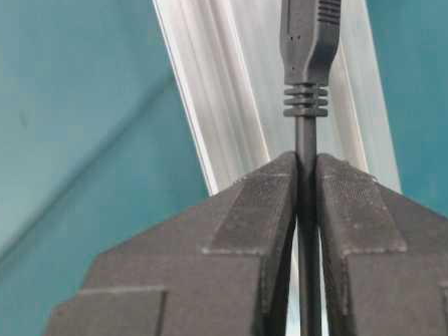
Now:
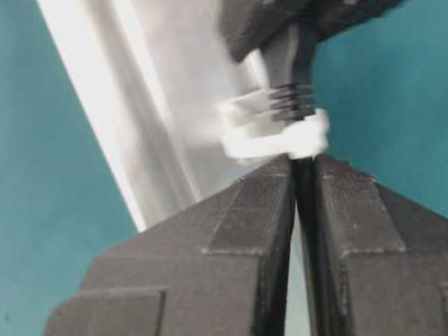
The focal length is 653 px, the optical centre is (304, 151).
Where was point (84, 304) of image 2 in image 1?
on the gripper
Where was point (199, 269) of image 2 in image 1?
on the gripper
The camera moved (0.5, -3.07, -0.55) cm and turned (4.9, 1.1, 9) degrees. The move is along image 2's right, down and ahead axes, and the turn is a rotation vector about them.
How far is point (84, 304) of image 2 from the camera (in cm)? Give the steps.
Match in image 1: it moves with the camera, so can't triangulate
Depth by eye ~ 7.2 cm
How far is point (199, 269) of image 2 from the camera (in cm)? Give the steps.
Match in image 1: it moves with the camera, so can't triangulate
Depth by eye ~ 7.9 cm
